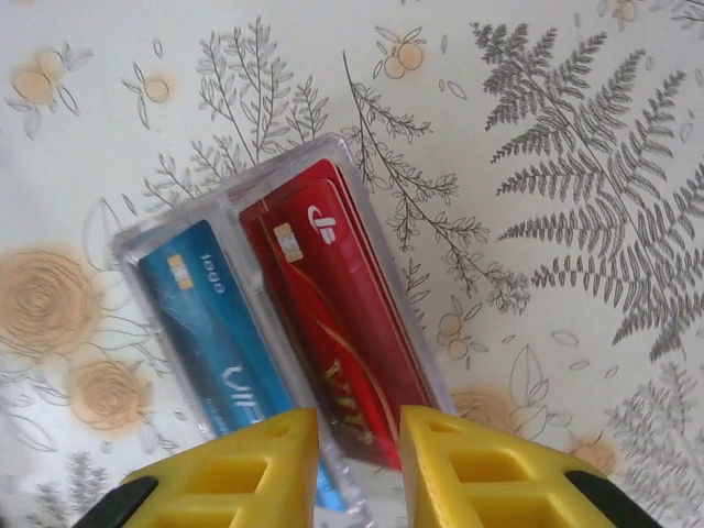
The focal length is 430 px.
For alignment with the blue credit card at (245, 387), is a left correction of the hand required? Yes
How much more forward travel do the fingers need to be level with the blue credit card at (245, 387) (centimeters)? Close to 2.9 cm.
